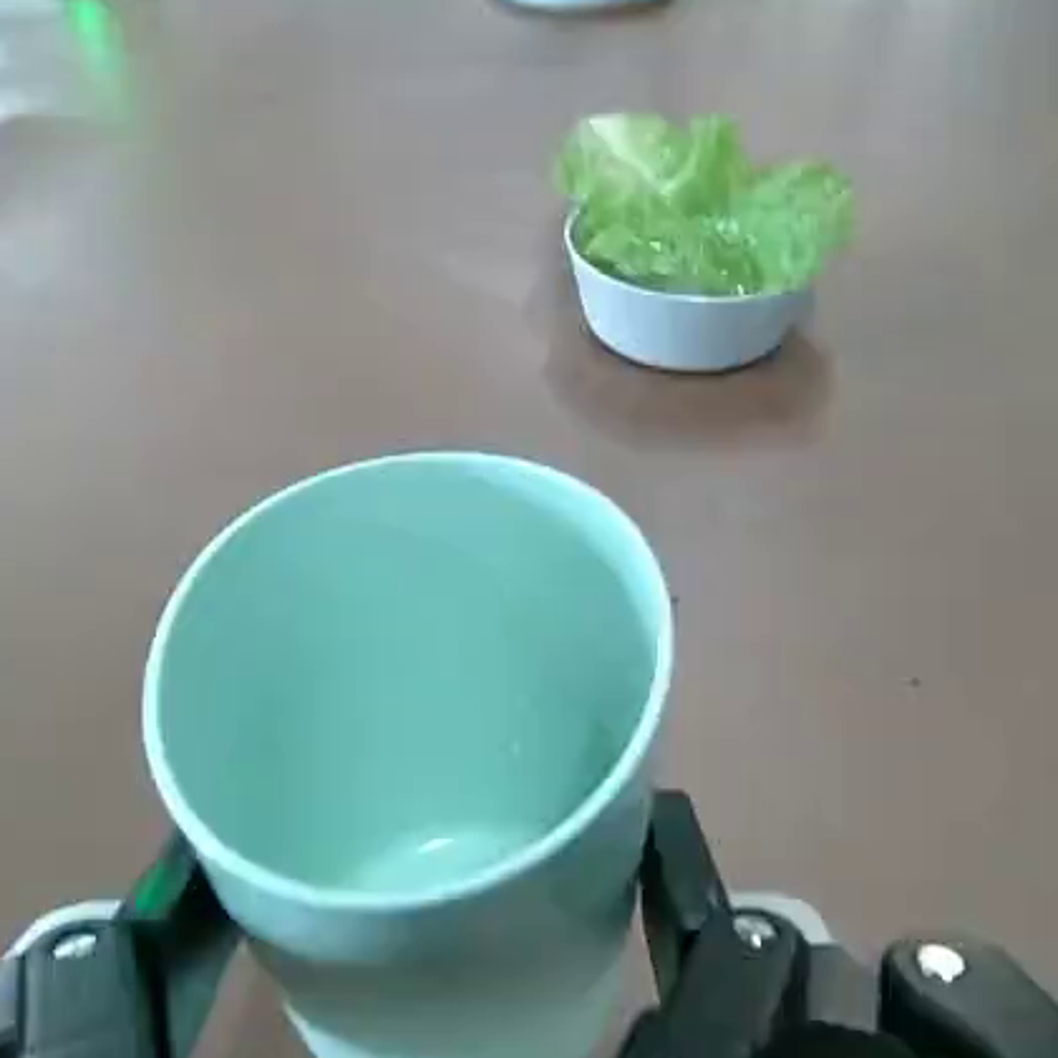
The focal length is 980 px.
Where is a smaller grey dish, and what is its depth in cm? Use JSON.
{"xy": [681, 323], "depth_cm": 41.6}
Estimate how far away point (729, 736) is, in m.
0.299
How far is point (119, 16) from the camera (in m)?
0.878
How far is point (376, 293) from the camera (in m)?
0.503
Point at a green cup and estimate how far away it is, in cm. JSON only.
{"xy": [411, 731], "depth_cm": 17.1}
